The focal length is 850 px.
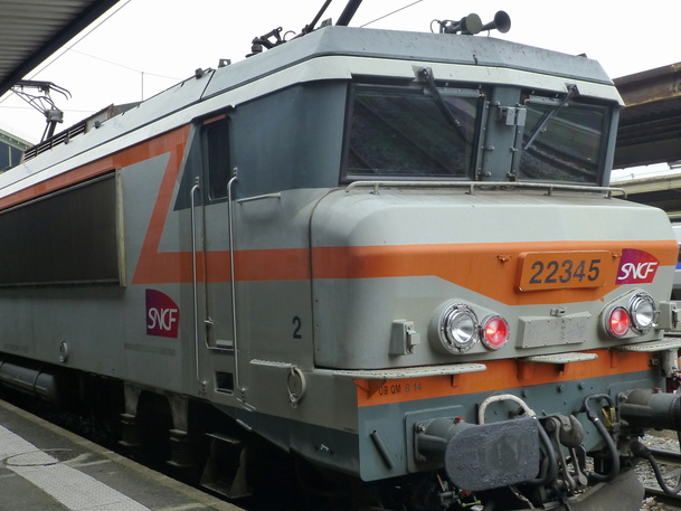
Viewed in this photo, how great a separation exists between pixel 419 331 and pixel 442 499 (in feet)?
3.20

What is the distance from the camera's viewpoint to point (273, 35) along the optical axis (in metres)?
5.90

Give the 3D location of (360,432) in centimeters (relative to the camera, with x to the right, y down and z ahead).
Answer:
(10, 92, 440)

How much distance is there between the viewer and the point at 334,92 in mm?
4830

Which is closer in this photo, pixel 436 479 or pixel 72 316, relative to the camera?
pixel 436 479

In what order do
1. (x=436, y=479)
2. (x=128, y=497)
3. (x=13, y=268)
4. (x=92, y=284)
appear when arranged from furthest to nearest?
(x=13, y=268), (x=92, y=284), (x=128, y=497), (x=436, y=479)

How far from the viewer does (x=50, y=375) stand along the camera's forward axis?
366 inches

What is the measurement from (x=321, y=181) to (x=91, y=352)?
3858 millimetres

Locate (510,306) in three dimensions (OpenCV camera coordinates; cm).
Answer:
(98, 30, 489)

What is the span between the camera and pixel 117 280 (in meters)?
6.98

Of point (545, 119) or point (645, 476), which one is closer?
point (545, 119)

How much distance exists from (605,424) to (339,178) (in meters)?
2.34

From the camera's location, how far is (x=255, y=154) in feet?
17.1

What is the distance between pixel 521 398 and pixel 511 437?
590 mm

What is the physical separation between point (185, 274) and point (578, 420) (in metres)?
2.81

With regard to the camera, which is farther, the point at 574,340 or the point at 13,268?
the point at 13,268

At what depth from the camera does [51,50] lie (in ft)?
27.5

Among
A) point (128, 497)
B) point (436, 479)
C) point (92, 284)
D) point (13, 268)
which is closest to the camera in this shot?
point (436, 479)

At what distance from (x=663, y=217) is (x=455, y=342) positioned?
6.67 ft

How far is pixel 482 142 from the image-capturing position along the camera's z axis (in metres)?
5.27

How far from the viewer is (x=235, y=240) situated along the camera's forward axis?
17.7ft

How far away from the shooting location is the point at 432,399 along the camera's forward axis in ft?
15.3

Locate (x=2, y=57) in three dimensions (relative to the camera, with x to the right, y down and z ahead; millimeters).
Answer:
(-3591, -2104, 8985)
